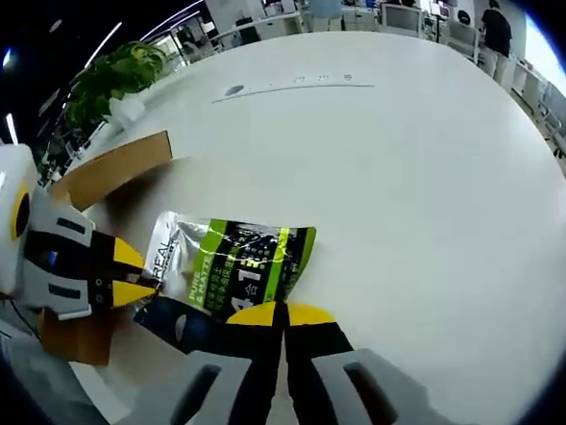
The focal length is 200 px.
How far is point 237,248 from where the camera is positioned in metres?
0.147

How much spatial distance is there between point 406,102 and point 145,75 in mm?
641

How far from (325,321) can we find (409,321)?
0.069 meters

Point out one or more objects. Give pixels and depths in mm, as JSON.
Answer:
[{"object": "open cardboard shoe box", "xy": [117, 170], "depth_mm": 153}, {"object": "white table", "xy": [433, 179], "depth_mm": 144}]

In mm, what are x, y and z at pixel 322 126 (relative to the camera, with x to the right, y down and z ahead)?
(44, -97, 210)

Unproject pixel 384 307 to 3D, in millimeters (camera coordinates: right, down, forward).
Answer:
(66, 61, 109)

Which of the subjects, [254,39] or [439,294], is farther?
[254,39]

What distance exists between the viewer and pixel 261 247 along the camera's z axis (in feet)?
0.471

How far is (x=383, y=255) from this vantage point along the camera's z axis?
4.99 inches

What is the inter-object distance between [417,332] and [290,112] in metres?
0.264

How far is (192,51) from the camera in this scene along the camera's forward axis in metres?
3.444

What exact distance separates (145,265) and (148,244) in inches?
1.48

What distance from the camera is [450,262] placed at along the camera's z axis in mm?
108

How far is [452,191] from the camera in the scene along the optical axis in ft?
0.438

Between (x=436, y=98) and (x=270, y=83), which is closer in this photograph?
(x=436, y=98)

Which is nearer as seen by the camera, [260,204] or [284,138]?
[260,204]

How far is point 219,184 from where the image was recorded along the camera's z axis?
201mm

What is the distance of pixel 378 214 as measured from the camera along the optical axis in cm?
14.3
